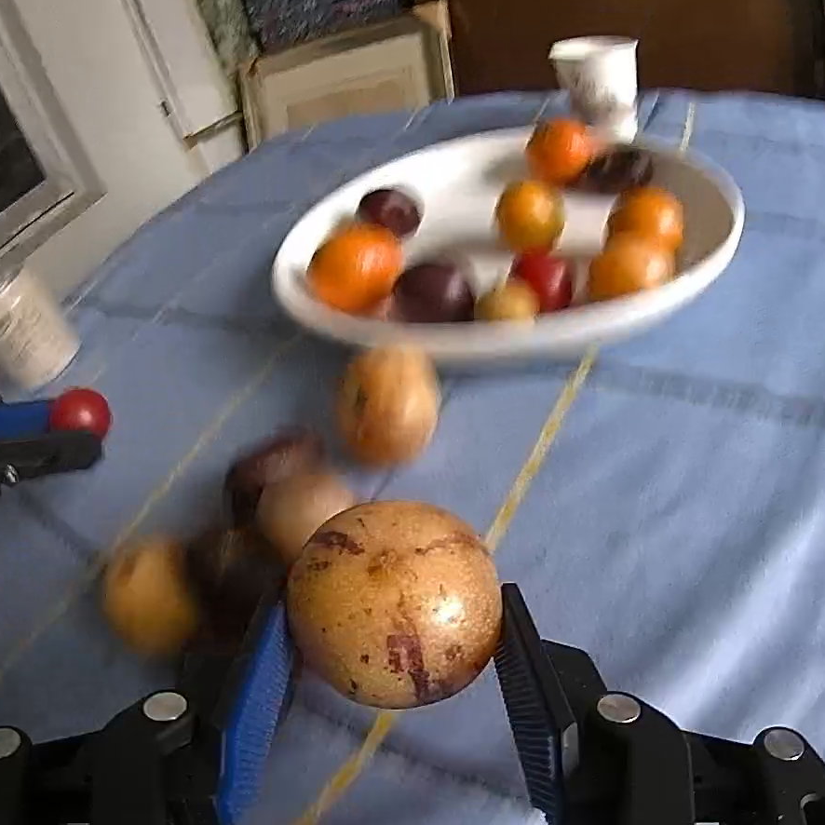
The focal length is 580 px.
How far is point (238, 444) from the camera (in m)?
0.265
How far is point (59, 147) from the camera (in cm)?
114.9
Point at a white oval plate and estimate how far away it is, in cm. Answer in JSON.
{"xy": [299, 277], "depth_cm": 29.6}
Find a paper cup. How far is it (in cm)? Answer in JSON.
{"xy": [598, 74], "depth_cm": 36.5}
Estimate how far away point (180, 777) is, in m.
0.063
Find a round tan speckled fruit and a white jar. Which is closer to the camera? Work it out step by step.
Round tan speckled fruit: at (395, 606), depth ≈ 10.0 cm
White jar: at (23, 327), depth ≈ 35.6 cm
Compare the depths: 10.0 < 35.6
Closer: round tan speckled fruit
